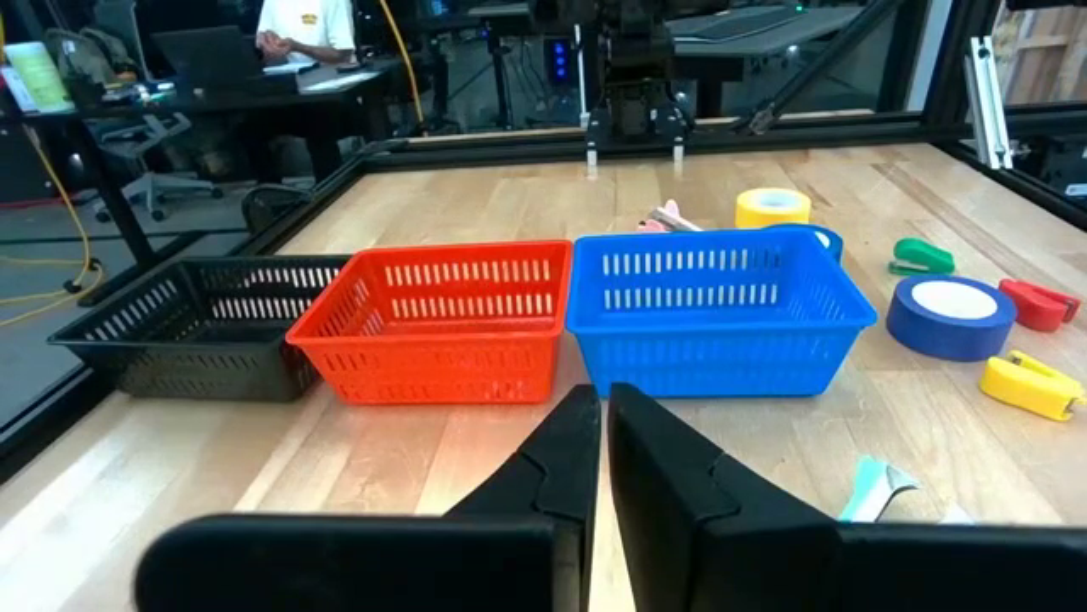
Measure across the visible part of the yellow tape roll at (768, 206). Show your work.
Actual size ≈ 5.5 cm
Edges: (736, 209), (809, 209)
Size in pixels = 809 - 736 = 73 px
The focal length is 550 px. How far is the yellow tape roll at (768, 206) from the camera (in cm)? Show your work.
Depth = focal length × actual size / size in pixels = 550 × 5.5 / 73 = 41.4 cm
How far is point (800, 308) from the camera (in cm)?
34.6
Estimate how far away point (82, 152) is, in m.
2.402
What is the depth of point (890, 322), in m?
0.354
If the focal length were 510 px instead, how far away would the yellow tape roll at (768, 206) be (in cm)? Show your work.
Depth = focal length × actual size / size in pixels = 510 × 5.5 / 73 = 38.4 cm
